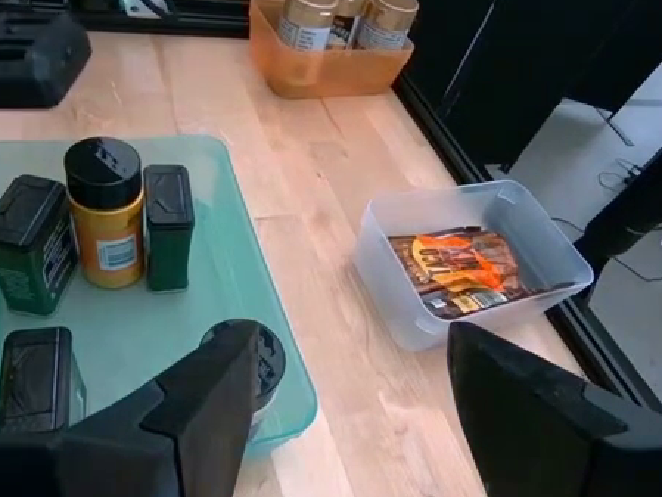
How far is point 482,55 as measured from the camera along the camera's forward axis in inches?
62.16

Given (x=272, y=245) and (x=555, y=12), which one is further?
(x=555, y=12)

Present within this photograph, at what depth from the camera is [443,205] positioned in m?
0.454

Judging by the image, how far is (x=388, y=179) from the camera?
0.534 meters

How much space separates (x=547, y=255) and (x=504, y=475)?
41.7cm

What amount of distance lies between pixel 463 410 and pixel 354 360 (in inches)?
11.40

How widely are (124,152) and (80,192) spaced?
0.122 ft

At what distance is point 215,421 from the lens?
72mm

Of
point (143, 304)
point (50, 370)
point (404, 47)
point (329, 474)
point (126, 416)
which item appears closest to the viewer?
point (126, 416)

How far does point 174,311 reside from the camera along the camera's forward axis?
36.0 centimetres

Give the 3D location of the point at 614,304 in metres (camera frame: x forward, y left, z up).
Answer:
(1.838, -1.064, -0.212)

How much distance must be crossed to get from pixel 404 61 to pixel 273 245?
1.053 feet

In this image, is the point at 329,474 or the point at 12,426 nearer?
the point at 12,426

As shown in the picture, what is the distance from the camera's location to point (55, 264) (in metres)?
0.312

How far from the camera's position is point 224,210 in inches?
15.62

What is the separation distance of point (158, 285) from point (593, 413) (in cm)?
33.8

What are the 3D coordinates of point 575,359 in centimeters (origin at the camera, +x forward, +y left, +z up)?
(44.6, -22.4, -10.2)

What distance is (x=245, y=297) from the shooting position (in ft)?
1.261

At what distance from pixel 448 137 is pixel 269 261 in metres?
0.298

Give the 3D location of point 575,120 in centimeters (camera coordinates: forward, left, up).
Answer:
(272.4, -136.1, 71.5)

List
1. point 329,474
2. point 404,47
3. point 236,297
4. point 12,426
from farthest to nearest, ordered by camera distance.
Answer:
point 404,47, point 236,297, point 329,474, point 12,426

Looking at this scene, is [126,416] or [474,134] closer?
[126,416]

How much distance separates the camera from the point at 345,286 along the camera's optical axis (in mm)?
424
